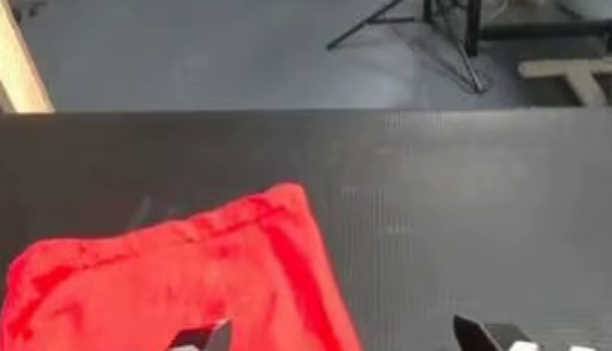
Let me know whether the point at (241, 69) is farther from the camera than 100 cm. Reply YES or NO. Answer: YES.
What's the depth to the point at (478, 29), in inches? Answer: The depth is 78.8 in.
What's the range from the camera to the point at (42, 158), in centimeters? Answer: Close to 35.9 cm.
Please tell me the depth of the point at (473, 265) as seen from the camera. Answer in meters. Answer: The camera is 0.260 m from the point at (473, 265).
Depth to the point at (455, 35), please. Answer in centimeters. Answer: That's 214.4 cm.
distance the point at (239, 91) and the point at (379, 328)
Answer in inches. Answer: Just about 74.5 in.
